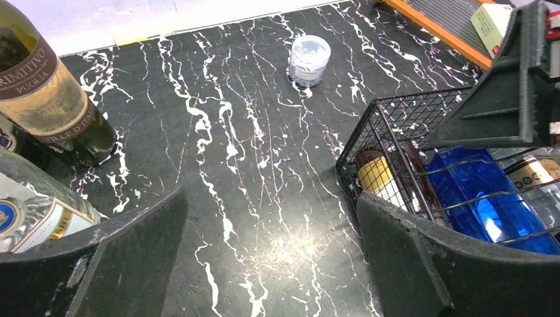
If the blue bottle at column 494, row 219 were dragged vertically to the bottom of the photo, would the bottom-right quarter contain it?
yes

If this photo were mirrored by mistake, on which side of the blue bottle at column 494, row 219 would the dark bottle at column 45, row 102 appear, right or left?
right

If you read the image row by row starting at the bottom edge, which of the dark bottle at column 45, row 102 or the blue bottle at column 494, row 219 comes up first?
the blue bottle

